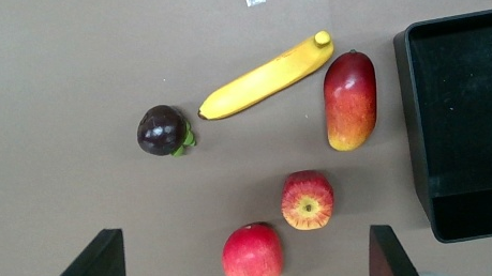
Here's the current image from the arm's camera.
Operator: Distance and direction, both horizontal and vertical, from the gripper's aim to the yellow banana-like fruit at [301, 59]?
Robot: Right 0.040 meters; up 0.057 meters
Operator: Measure the sideways offset of the dark purple round fruit at [161, 134] from the jaws.
Robot: Left 0.128 meters
Operator: distance from fingertips to the streaked apple at [307, 192]?
Robot: ~0.334 meters
Operator: Distance of the dark purple round fruit at [161, 134] from the lens?
Robot: ~0.499 meters
